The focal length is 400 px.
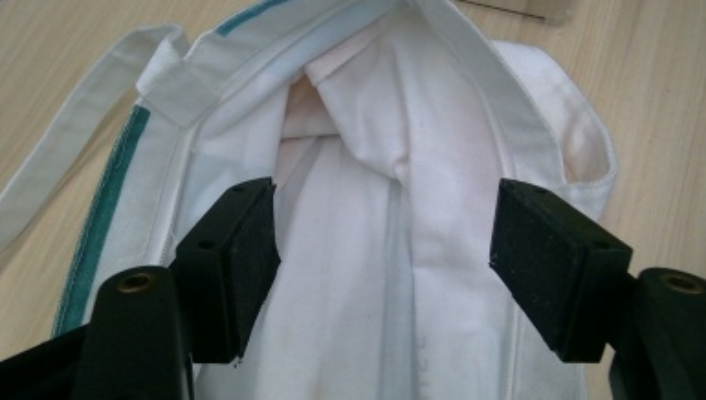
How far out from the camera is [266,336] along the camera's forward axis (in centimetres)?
22.1

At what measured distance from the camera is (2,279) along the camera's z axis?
26.2cm

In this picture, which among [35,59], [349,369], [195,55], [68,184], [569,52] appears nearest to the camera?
[195,55]

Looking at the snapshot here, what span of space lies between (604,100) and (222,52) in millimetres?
214

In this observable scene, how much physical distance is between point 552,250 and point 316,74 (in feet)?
0.507

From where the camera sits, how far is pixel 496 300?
0.623 ft

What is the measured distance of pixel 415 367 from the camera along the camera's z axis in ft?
0.597

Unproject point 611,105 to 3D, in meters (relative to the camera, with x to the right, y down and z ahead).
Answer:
(0.152, -0.056, 0.231)

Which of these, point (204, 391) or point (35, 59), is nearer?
point (204, 391)

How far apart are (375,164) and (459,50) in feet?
0.232

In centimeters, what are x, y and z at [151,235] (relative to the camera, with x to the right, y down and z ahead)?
(-9.1, 1.6, 18.0)

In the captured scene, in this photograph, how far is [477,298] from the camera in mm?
193

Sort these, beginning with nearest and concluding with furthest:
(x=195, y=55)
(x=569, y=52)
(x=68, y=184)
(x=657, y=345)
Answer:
(x=657, y=345) → (x=195, y=55) → (x=569, y=52) → (x=68, y=184)

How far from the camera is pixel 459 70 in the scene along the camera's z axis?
200 mm

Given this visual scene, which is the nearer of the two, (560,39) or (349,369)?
(349,369)

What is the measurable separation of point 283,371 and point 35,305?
0.170 meters

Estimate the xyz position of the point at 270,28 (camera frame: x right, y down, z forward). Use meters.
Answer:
(-0.038, -0.078, 0.183)

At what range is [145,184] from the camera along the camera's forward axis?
0.588ft

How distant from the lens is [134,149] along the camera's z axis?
0.573ft

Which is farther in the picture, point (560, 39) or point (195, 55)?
point (560, 39)

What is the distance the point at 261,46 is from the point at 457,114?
0.102m

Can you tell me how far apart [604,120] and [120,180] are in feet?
0.841

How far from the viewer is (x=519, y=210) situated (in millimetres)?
95
